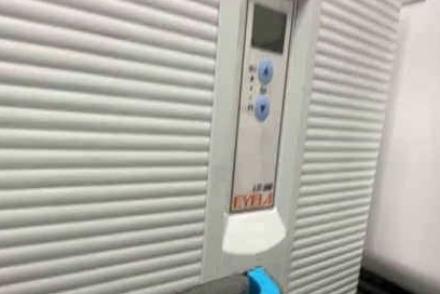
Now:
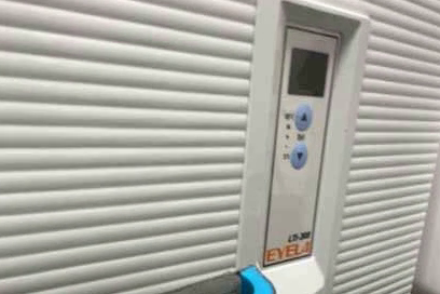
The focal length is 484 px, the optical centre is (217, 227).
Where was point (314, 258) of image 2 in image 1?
[276, 210]
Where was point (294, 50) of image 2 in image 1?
[256, 5]
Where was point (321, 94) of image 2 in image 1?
[281, 51]
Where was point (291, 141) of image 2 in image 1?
[255, 92]
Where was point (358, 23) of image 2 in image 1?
out of view
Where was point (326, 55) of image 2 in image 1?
[284, 15]
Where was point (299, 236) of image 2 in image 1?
[262, 186]
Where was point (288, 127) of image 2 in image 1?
[252, 79]
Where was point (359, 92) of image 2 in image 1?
[314, 52]
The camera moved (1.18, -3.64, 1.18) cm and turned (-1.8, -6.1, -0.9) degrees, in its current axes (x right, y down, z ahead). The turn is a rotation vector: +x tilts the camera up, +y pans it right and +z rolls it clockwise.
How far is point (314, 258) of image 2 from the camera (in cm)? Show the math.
Match in image 1: (276, 210)
Lens distortion: small
Corrected for the turn = (276, 210) rotated by (1.8, 6.1, 0.9) degrees = (330, 196)
Shift in y = 196 − 258 = -62 px
Pixels from centre = 196 − 227 = -31 px
Depth = (focal length × move down − pixels from centre × move ahead) ÷ shift = (484 × (-3.64) − (-31) × 1.18) ÷ (-62) = (-1761.76 − (-36.58)) ÷ (-62) = -1725.18 ÷ (-62) = 27.8 cm
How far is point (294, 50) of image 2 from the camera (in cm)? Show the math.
Match in image 1: (256, 5)
Lens distortion: small
Corrected for the turn = (256, 5) rotated by (1.8, 6.1, 0.9) degrees = (313, -16)
Shift in y = -16 − 50 = -66 px
Pixels from centre = -16 − 227 = -243 px
Depth = (focal length × move down − pixels from centre × move ahead) ÷ shift = (484 × (-3.64) − (-243) × 1.18) ÷ (-66) = (-1761.76 − (-286.74)) ÷ (-66) = -1475.02 ÷ (-66) = 22.3 cm
